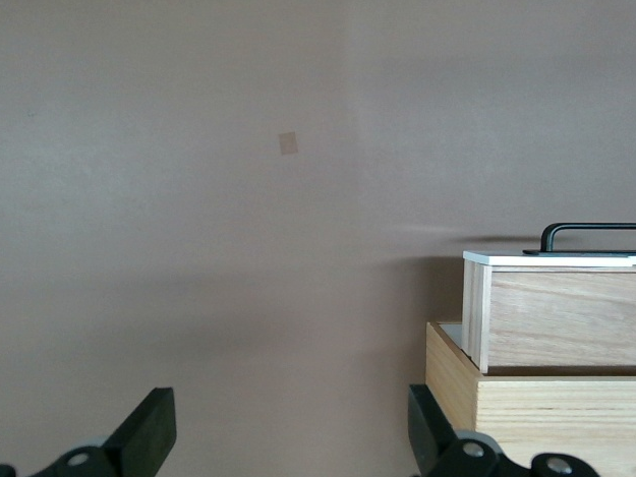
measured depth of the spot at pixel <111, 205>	58 cm.
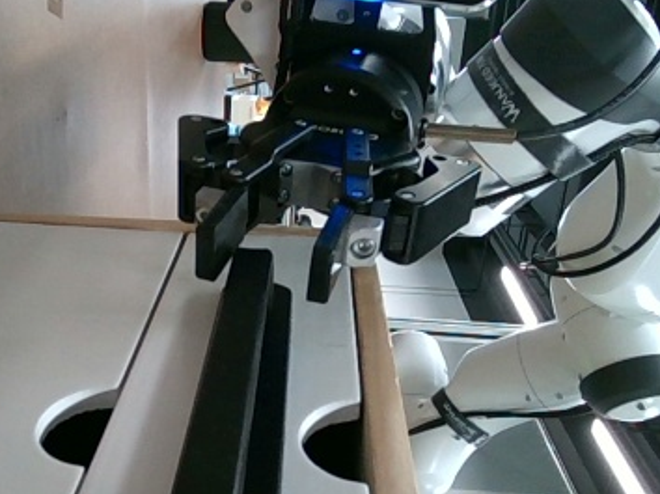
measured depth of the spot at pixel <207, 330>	27 cm.
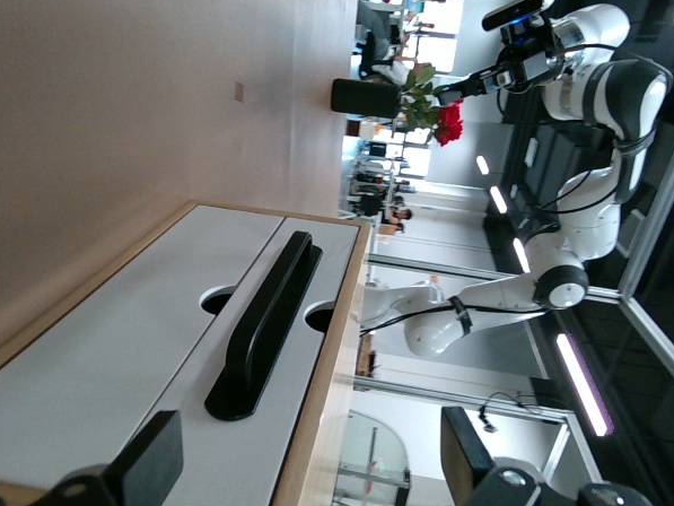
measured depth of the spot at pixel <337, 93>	123 cm.
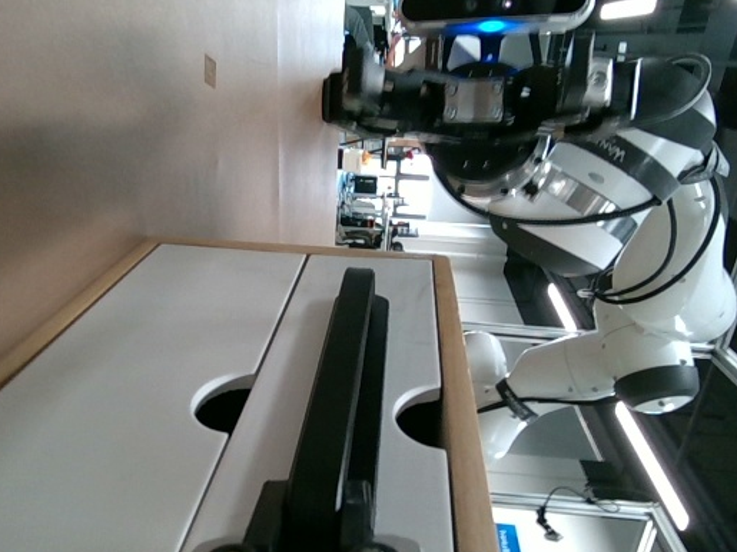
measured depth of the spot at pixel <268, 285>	33 cm.
